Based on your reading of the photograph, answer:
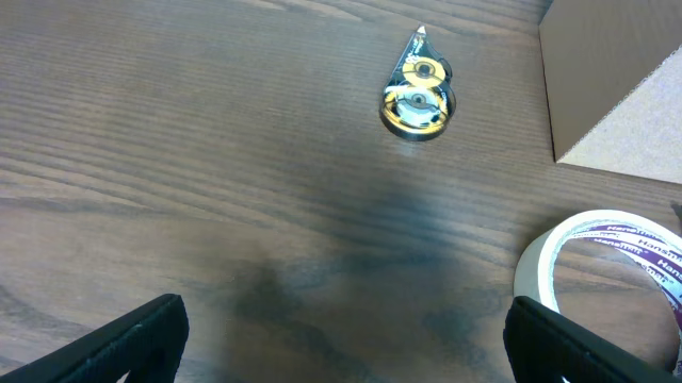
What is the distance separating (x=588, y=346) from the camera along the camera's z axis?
66 millimetres

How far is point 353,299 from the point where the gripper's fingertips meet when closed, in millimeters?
79

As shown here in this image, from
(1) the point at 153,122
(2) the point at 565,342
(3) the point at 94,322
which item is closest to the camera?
(2) the point at 565,342

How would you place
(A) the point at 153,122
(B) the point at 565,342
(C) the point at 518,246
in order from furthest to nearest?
(A) the point at 153,122 → (C) the point at 518,246 → (B) the point at 565,342

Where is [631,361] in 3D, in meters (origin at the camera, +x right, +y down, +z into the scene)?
(0.051, 0.030, 0.061)

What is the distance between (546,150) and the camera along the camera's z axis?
0.715 feet

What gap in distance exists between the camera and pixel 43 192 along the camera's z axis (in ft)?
0.627

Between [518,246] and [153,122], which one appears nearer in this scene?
[518,246]

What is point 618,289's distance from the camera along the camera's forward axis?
0.179 metres

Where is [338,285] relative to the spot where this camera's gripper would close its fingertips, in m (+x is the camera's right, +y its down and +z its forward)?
(-0.002, 0.013, 0.079)

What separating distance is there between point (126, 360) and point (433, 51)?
9.53 inches

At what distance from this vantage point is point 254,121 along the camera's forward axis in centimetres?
21.9

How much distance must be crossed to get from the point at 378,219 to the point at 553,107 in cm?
14.1

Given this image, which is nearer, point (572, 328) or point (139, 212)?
point (572, 328)

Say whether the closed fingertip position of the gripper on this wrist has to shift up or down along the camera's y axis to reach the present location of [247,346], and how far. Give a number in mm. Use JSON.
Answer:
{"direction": "down", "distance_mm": 38}

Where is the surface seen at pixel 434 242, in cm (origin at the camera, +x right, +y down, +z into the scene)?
(4.9, 2.7, 18.7)

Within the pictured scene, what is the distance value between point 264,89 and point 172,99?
0.197 ft

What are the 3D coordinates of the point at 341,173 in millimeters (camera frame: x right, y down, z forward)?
(-2, -11, 204)

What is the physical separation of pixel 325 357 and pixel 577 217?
140 millimetres

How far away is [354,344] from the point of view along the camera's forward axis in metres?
0.162

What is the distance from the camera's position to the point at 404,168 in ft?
0.681

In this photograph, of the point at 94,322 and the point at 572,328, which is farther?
the point at 94,322

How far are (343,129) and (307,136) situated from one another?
2.3 centimetres

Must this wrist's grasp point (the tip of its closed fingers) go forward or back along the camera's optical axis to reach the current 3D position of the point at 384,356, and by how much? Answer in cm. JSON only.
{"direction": "forward", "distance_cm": 6.5}

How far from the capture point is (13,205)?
187 millimetres

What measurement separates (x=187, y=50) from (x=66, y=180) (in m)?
0.116

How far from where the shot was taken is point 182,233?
0.184m
